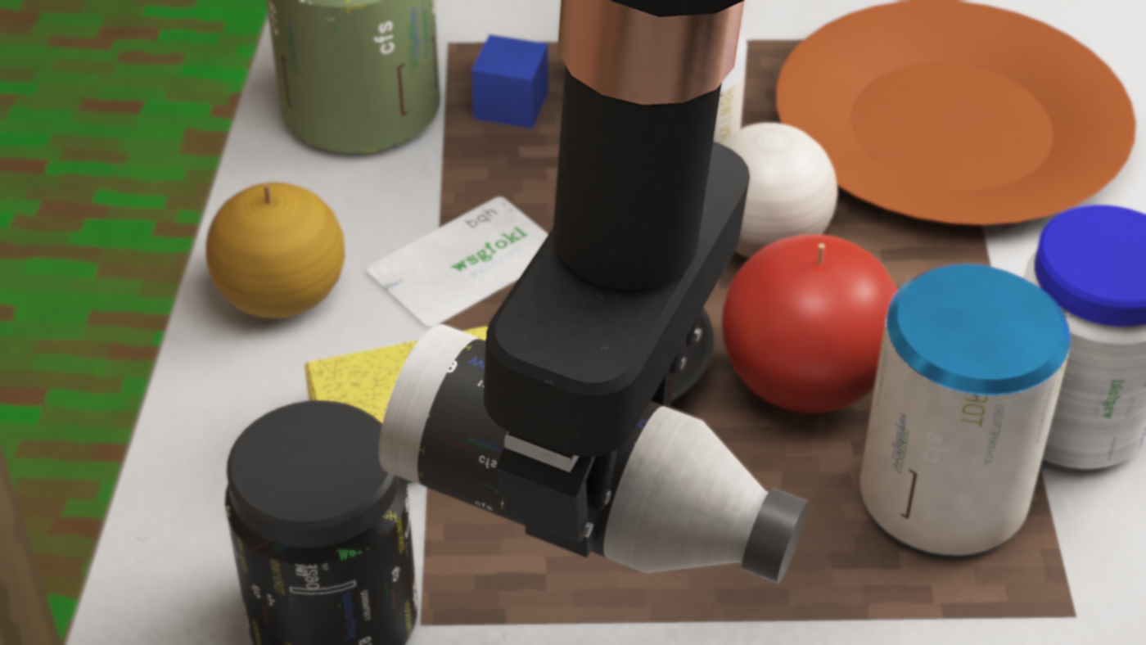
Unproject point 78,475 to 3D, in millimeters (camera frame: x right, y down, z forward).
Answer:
(-504, 156, 2010)

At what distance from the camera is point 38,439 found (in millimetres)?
2045

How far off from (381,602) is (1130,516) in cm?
33.4

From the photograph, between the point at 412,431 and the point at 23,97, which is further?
the point at 23,97

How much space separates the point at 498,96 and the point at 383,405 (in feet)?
0.79

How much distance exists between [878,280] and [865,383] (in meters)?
0.05

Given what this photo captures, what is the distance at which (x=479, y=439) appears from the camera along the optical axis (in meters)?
0.67

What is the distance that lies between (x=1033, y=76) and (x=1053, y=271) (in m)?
0.28

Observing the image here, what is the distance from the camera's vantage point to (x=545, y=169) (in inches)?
40.54

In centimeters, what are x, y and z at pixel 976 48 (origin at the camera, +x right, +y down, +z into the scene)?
(22.3, -15.1, 109.0)

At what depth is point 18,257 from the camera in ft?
7.35

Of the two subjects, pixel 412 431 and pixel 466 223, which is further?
pixel 466 223

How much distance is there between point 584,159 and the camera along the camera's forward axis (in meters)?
0.56

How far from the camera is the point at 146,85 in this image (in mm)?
2462

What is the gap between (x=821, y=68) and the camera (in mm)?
1070

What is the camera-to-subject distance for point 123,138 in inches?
94.06

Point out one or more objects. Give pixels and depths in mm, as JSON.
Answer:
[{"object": "ball", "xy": [782, 185], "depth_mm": 934}, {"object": "card", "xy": [460, 262], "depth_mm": 979}]

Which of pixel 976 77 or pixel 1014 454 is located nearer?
pixel 1014 454
